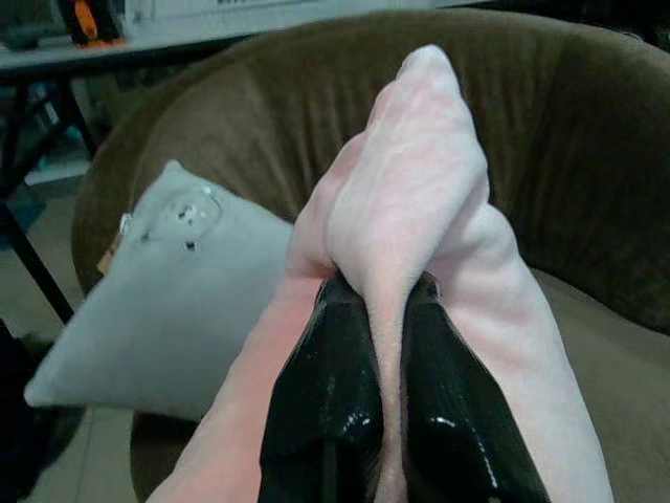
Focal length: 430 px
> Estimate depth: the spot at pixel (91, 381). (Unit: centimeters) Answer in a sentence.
The spot at pixel (91, 381) is at a depth of 38.7 centimeters.
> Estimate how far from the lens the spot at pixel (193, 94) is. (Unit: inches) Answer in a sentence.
From the lens, the spot at pixel (193, 94) is about 23.3 inches away.
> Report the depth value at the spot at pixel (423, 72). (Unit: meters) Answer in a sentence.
The spot at pixel (423, 72) lies at roughly 0.113 meters from the camera.
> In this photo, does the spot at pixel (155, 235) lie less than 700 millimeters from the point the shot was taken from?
Yes
